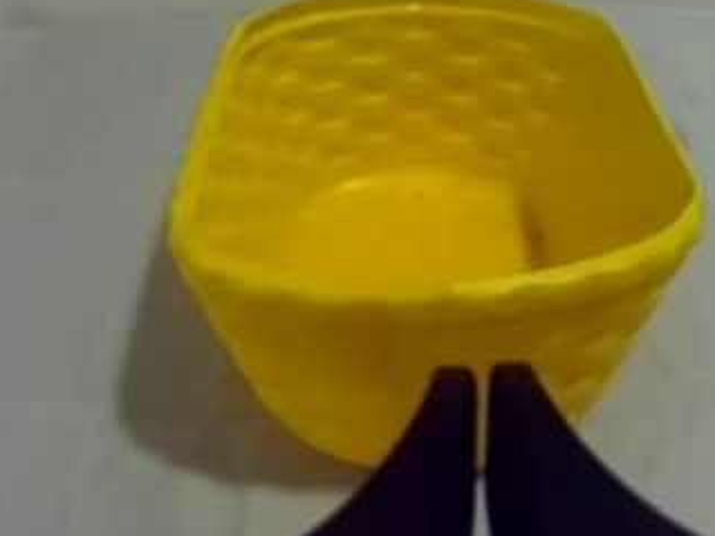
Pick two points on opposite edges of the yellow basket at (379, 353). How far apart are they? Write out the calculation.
Real span ≈ 19.1 cm
Edge pixels: (178, 265), (686, 158)
Span in pixels = sqrt((686 - 178)^2 + (265 - 158)^2) = 519 px
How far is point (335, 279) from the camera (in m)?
0.431
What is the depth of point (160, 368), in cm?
38.5
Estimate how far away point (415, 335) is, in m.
0.268
